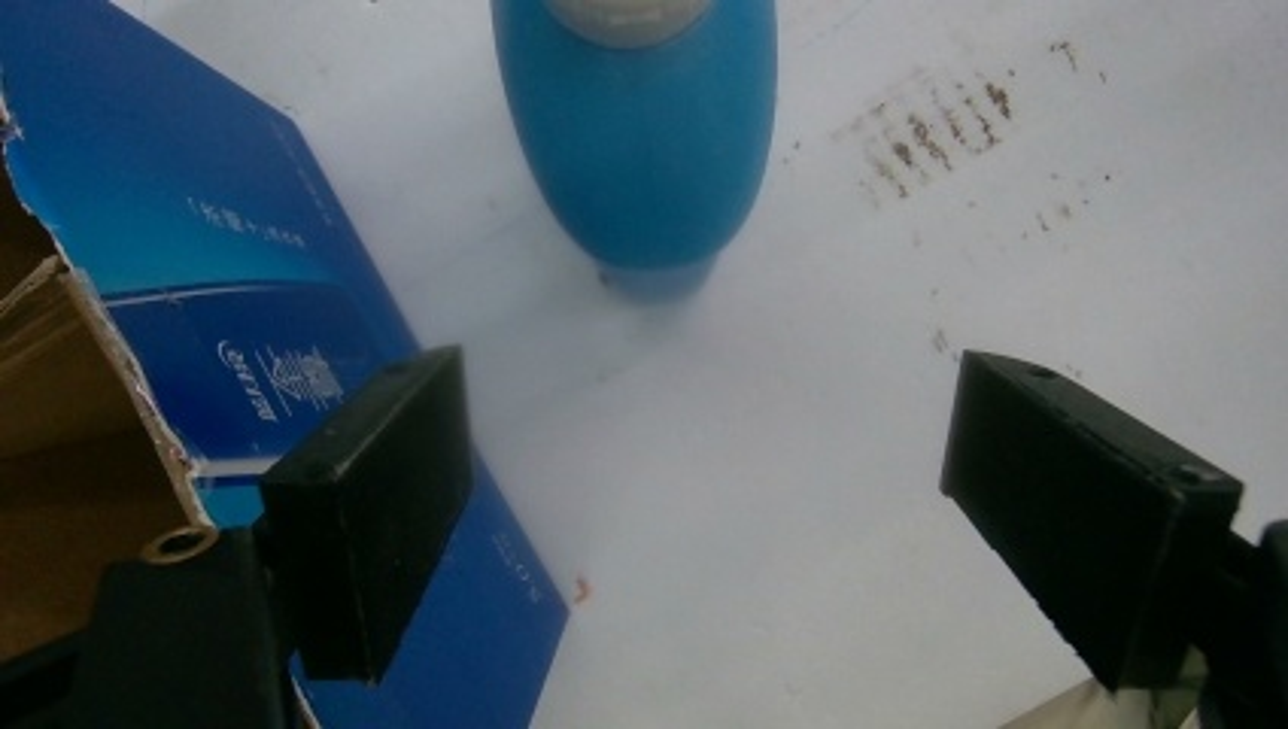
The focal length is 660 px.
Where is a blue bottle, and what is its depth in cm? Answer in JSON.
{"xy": [642, 77], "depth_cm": 10.5}
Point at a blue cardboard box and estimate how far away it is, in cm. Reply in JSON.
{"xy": [189, 259], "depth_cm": 15.7}
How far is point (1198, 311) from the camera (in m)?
0.276
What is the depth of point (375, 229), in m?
0.283
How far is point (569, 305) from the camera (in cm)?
28.3
